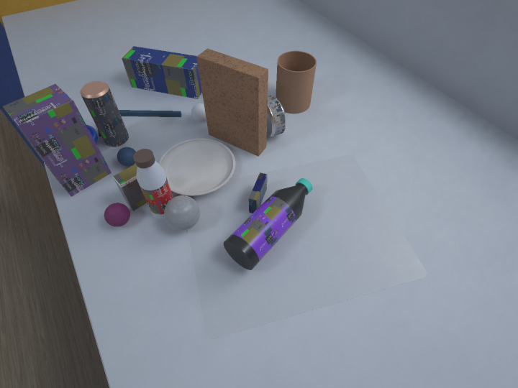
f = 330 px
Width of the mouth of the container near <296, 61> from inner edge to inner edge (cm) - 8 cm
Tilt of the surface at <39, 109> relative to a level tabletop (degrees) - 0°
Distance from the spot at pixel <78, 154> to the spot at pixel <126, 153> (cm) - 9 cm
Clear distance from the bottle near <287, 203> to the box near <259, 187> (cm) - 1 cm
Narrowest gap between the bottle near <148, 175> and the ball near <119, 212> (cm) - 3 cm
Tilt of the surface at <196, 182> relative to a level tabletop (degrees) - 0°
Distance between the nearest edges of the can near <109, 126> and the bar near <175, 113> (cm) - 5 cm
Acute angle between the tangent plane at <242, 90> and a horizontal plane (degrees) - 90°
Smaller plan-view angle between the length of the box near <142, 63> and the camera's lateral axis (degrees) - 16°
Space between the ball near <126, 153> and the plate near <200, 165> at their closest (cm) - 5 cm
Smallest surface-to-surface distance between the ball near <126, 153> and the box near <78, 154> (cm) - 2 cm
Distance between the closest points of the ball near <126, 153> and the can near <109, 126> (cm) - 4 cm
